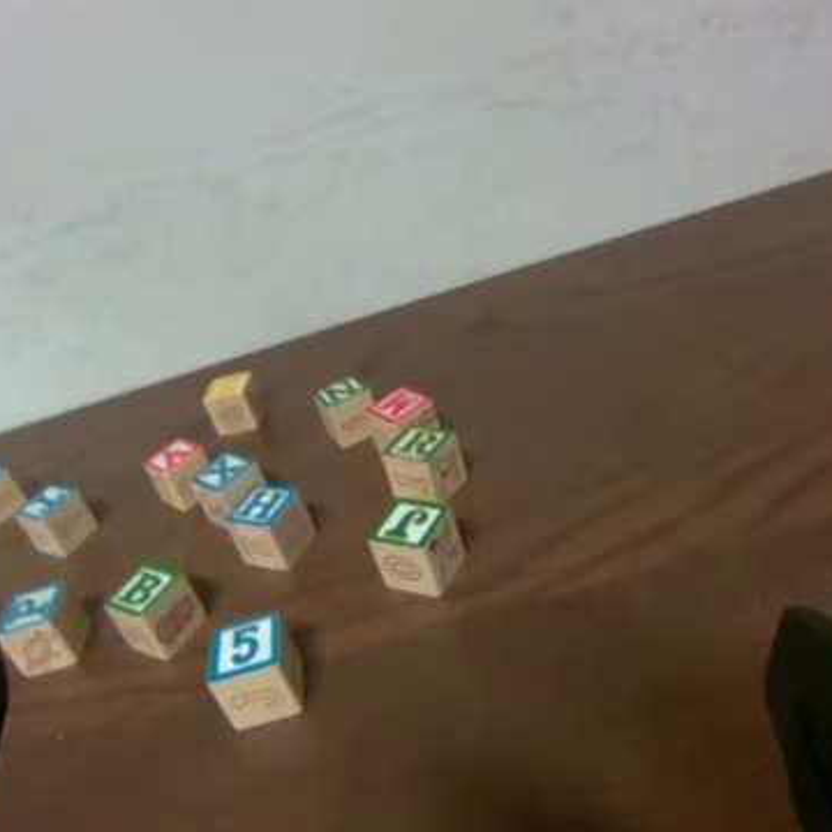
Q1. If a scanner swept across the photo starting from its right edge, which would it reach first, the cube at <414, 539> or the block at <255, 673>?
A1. The cube.

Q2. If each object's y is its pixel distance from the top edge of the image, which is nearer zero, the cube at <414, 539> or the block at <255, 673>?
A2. The cube.

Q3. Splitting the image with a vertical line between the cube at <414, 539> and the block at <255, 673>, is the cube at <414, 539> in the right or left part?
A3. Right.

